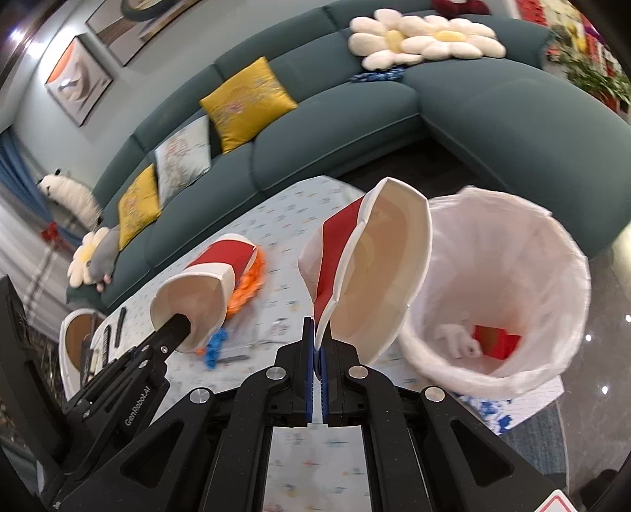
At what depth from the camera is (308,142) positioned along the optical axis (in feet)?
2.581

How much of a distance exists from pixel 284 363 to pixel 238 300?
0.290 metres

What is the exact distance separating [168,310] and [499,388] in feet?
0.841

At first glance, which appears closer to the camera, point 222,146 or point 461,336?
point 461,336

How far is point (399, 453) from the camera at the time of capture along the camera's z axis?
0.146ft

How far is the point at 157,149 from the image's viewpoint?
1.136 metres

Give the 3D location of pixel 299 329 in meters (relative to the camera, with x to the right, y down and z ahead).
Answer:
(-0.023, 0.085, 0.315)

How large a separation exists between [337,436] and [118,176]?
195.8cm

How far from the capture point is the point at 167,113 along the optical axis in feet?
3.529

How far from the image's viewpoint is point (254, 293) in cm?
38.7

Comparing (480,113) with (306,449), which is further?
(480,113)

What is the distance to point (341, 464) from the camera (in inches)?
7.65

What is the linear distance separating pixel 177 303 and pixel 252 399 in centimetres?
9.3

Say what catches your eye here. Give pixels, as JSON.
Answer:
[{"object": "bin", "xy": [552, 276]}]

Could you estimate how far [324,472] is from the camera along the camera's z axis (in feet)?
0.638

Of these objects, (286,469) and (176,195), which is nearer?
(286,469)

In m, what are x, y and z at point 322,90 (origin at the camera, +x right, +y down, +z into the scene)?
(0.027, -0.886, 1.015)

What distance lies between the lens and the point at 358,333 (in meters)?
0.139
